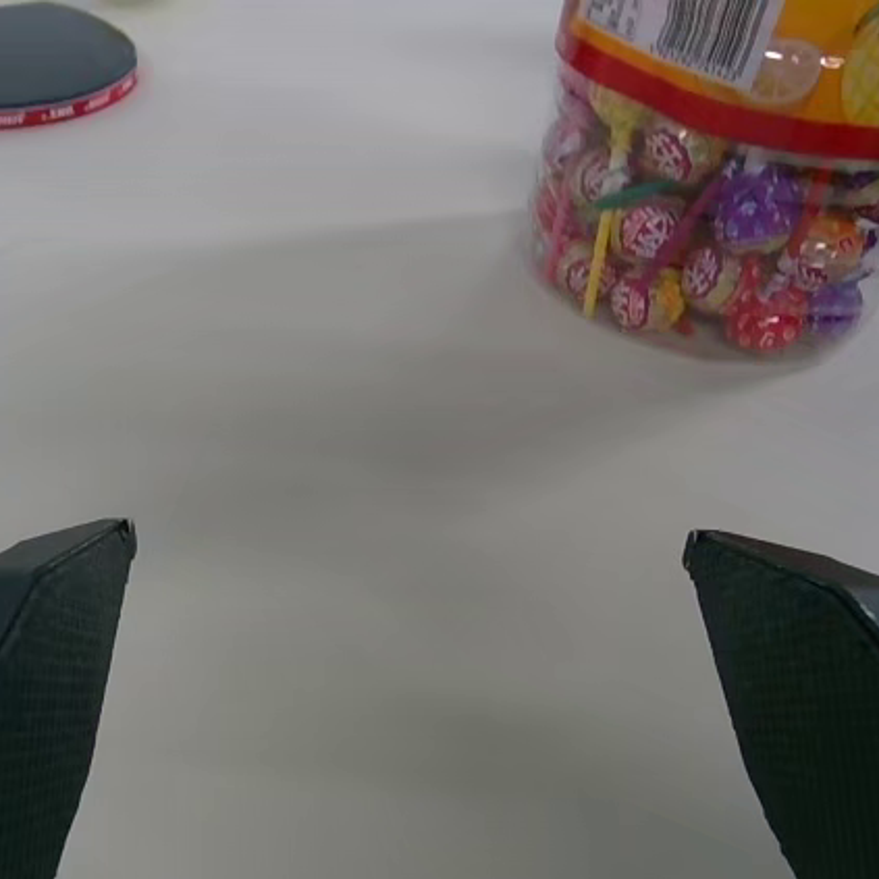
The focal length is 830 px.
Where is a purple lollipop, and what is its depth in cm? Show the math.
Pixel: (757, 208)
Endpoints: (759, 171), (759, 252)
Size in pixels = 252 - 171 = 81 px
Actual size ~ 2.3 cm
Distance from the camera = focal length * actual size / size in pixels = 830 * 2.3 / 81 = 23.6 cm
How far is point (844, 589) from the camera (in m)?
0.07
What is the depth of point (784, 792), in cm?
7.9
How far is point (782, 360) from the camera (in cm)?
26.3
